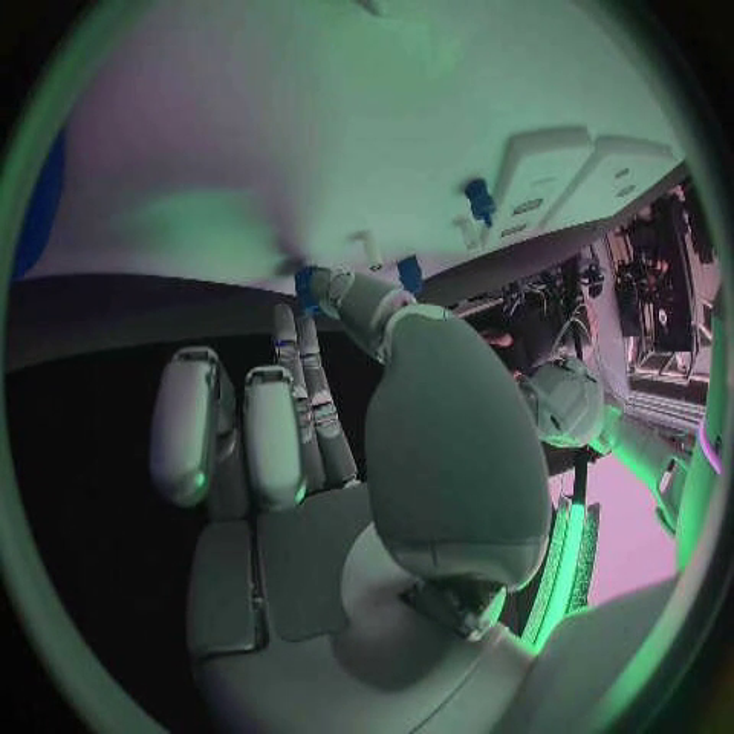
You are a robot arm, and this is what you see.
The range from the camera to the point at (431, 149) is 0.06 meters.
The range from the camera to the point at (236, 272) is 0.11 meters.
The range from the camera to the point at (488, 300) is 1.24 meters.
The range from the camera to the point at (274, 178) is 0.06 meters.
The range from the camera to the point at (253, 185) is 0.06 meters.
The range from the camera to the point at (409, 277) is 0.17 meters.
